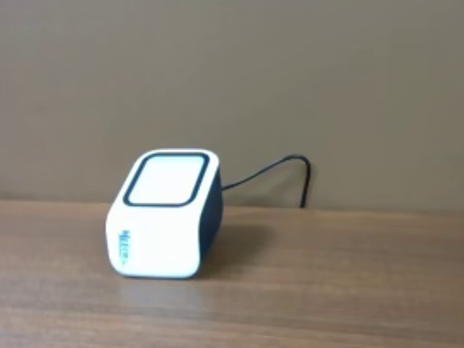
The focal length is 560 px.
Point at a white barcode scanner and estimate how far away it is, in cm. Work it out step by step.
Pixel: (166, 214)
Edge pixels: (110, 213), (222, 213)
Size in the image = 222 − 110 = 112 px
Physical size ≈ 10.5 cm
Distance = focal length × physical size / size in the image = 560 × 10.5 / 112 = 52.5 cm
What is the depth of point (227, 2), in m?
0.563
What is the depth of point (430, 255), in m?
0.532
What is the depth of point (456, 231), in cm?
57.5
